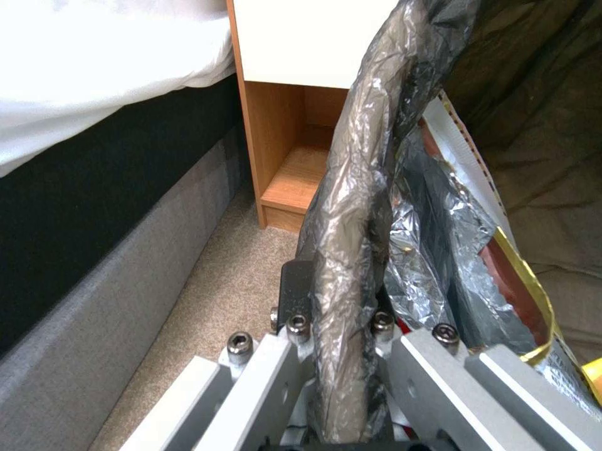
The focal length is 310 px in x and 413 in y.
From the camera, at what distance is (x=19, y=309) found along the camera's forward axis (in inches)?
12.31

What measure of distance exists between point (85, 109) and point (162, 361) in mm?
313

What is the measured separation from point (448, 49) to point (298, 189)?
0.52 m

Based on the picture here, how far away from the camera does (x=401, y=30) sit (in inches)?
5.00

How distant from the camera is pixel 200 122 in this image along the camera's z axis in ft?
1.72

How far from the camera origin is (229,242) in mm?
646

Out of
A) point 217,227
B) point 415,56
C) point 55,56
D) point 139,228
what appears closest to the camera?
point 415,56

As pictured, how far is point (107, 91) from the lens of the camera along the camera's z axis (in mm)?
332

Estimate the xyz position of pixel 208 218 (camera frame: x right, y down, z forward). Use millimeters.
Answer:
(-190, -9, 629)

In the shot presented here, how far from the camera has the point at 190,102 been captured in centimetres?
49.4

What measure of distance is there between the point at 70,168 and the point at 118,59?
0.351 ft

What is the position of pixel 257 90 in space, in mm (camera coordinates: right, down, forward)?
(-82, -188, 578)

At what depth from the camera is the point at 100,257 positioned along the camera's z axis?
38.9 centimetres

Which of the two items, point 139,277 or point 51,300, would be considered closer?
point 51,300

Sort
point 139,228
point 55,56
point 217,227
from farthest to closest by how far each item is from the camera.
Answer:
point 217,227 > point 139,228 > point 55,56

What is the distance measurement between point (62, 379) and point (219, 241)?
1.063ft

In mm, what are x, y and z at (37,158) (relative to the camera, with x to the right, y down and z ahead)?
(-255, -47, 293)

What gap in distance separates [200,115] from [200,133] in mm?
22

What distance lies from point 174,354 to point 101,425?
11.8cm

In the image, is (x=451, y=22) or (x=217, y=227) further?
(x=217, y=227)

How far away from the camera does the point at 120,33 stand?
0.36m

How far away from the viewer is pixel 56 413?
36.8 cm

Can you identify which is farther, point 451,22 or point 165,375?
point 165,375
